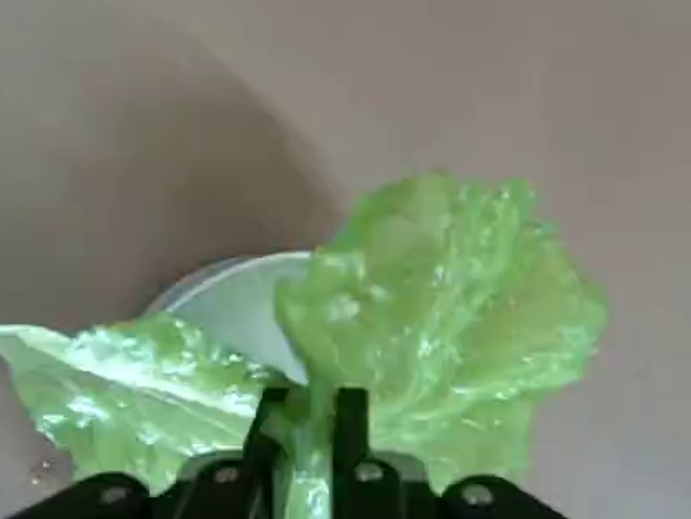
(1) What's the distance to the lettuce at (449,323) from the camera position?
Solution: I'd estimate 15.4 cm.
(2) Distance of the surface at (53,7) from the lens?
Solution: Maybe 18.7 cm.
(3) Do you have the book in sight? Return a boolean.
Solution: False
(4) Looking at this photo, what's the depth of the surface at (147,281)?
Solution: Roughly 21.8 cm from the viewpoint.
